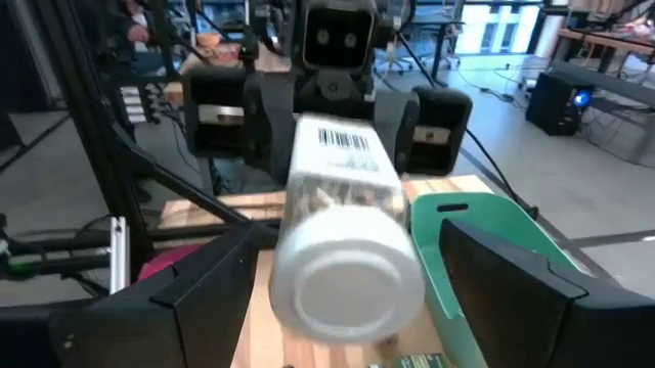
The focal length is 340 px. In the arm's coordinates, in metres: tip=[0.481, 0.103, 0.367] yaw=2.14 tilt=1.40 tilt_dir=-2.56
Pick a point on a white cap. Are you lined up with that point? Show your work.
White cap: pixel (347, 284)
Where the gripper would land if it went straight down: (358, 239)
Error right in the picture ≈ -0.005 m
Error up in the picture ≈ -0.022 m
Picture right, in the arm's axes = (cos(yaw), sin(yaw)) = (cos(2.14), sin(2.14)) = (-0.539, 0.842)
Picture up, in the arm's axes = (-sin(yaw), cos(yaw)) = (-0.842, -0.539)
Move = error right × picture right + error up × picture up = -0.005 × (-0.539, 0.842) + (-0.022) × (-0.842, -0.539) = (0.021, 0.008) m
Target = tip + move = (0.481, 0.103) + (0.021, 0.008) = (0.502, 0.111) m
Length of the move = √(0.021² + 0.008²) = 0.022 m
Lined up (within 0.02 m)? 0.022 ≥ 0.02, so no
